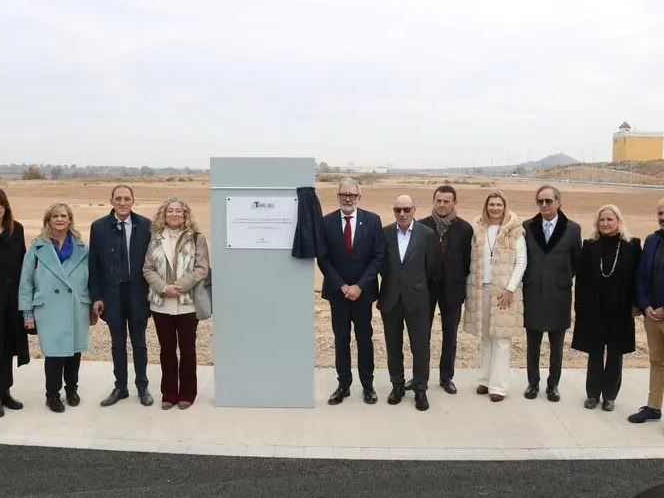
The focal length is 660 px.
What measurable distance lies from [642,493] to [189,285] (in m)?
4.59

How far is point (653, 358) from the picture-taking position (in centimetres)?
530

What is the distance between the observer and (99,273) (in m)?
5.53

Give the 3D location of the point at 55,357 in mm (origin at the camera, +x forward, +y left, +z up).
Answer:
(5455, 2294, -900)

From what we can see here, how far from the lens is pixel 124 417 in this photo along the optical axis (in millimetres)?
5335

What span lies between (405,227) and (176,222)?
6.32 ft

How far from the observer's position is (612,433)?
508cm

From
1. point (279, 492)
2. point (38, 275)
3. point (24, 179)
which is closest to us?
point (279, 492)

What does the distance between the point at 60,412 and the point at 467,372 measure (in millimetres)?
3766

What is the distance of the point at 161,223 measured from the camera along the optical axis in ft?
18.0

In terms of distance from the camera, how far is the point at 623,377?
6.41 m

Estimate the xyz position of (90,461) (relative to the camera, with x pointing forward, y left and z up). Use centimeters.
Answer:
(451, 165, -146)

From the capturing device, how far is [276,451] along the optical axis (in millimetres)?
4715

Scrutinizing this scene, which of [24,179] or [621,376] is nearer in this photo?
[621,376]

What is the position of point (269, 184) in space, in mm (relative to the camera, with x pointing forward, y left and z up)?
(5531, 525, 542)

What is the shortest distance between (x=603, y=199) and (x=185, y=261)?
1420 inches

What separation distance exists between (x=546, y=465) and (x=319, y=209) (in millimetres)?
2579

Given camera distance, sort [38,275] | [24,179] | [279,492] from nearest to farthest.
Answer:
[279,492], [38,275], [24,179]

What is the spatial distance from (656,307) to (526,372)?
1.75 meters

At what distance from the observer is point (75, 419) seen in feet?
17.3

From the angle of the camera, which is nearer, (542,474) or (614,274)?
(542,474)

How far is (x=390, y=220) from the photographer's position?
25096 millimetres

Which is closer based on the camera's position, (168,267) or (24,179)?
(168,267)
